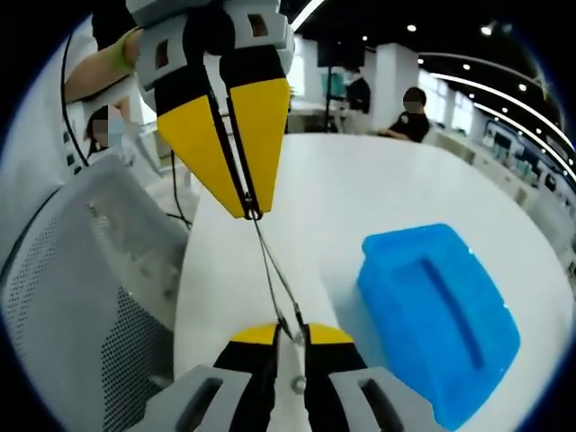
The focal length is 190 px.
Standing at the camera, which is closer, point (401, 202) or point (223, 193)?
point (223, 193)

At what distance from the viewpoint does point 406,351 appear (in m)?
0.091

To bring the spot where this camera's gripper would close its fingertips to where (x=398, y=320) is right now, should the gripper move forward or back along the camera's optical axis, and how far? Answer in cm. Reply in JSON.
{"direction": "back", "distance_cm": 2.2}

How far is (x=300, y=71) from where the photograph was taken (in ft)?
8.953

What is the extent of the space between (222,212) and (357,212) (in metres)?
0.196

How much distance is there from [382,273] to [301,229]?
0.423 ft

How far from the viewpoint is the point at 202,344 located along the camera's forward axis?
0.127 metres

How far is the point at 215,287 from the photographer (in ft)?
0.562

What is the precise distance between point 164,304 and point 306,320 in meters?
0.148

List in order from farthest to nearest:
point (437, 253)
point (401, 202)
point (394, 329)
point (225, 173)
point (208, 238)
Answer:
point (401, 202)
point (208, 238)
point (437, 253)
point (394, 329)
point (225, 173)

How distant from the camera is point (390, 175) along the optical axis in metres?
0.373

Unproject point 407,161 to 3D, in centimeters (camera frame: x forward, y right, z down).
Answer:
(47.0, 35.1, -20.6)

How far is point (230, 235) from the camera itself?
228 millimetres

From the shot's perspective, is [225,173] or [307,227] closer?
[225,173]

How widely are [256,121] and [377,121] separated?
400.8 cm

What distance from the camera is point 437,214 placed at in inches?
10.47

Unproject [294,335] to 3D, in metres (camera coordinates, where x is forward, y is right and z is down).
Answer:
(0.138, 0.003, 0.085)

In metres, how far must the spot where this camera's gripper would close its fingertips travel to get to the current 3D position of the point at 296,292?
0.044

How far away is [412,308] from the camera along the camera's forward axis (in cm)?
14.4

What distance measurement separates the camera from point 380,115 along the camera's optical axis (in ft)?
9.480

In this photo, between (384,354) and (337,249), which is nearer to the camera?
(384,354)

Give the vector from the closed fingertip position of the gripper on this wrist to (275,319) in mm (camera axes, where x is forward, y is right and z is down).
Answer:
(23, -17, 14)

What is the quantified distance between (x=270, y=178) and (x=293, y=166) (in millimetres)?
350

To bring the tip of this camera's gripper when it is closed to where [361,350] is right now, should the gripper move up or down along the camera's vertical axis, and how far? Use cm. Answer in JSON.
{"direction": "down", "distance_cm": 3.6}

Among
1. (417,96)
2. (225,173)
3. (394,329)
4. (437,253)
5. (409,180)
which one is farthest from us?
(417,96)

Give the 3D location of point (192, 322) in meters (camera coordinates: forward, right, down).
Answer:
(0.140, -0.089, 0.084)

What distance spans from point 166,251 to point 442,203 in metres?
0.476
